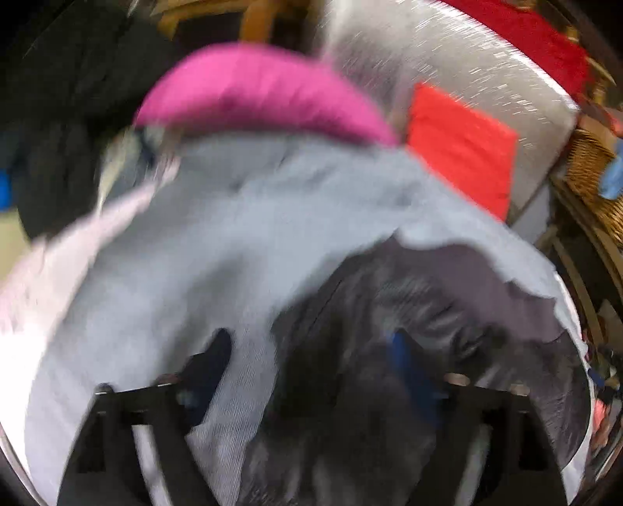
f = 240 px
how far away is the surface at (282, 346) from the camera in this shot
Roughly 7.1 in
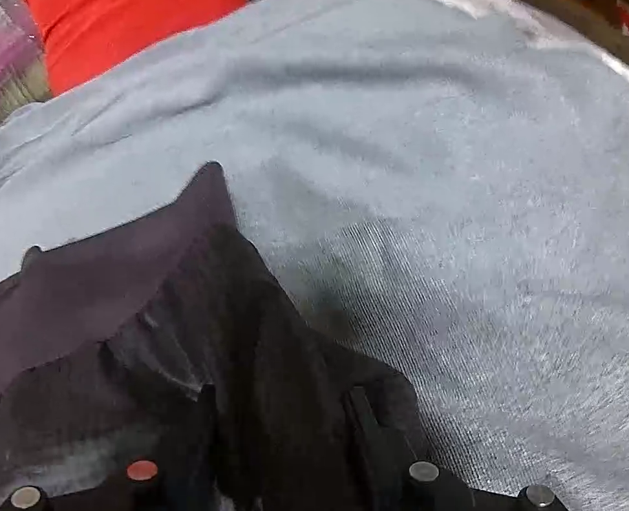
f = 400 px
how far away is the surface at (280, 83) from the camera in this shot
Roughly 10.6 in
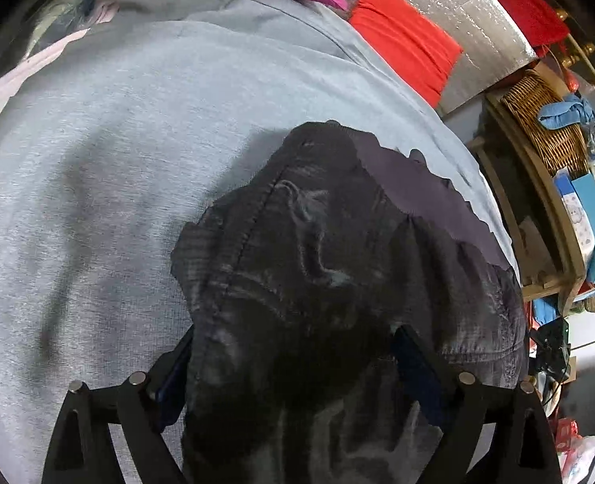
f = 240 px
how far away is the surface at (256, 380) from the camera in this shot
Roughly 3.1 in
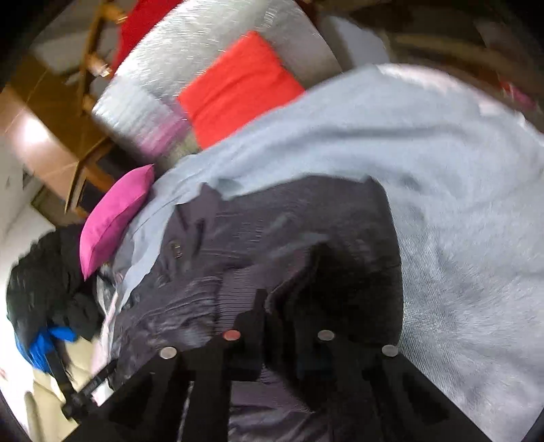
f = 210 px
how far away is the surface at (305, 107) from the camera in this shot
Roughly 13.9 in
